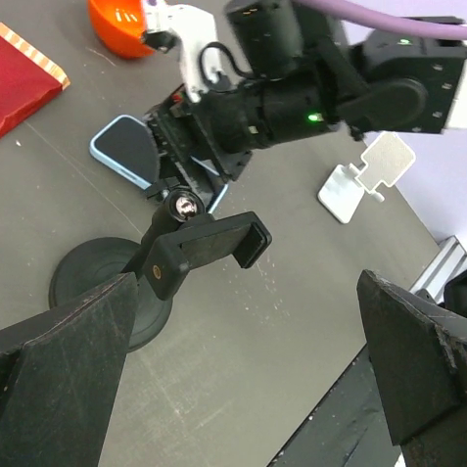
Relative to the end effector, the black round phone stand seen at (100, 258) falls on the left.
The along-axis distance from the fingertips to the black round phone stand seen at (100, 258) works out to 13.2 cm.
